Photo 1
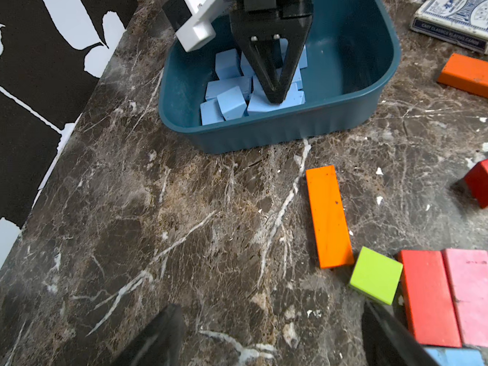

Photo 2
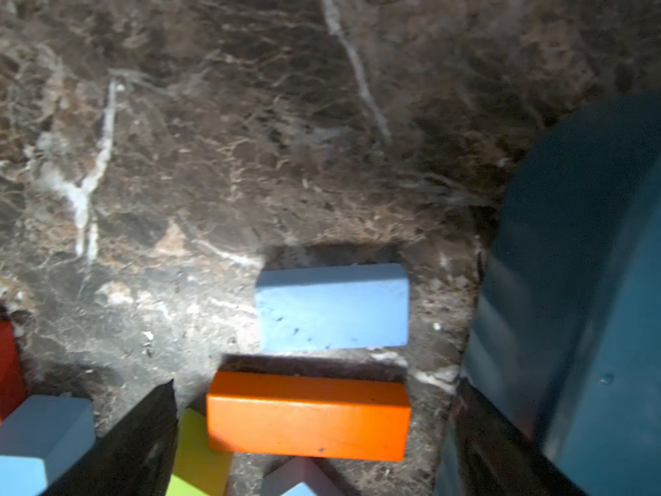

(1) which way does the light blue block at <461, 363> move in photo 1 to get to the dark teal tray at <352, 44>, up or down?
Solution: up
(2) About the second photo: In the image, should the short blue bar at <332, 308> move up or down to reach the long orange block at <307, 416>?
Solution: down
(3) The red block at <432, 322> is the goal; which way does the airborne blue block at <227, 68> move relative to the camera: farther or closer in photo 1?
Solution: closer
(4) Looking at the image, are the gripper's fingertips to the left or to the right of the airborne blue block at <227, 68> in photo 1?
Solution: right
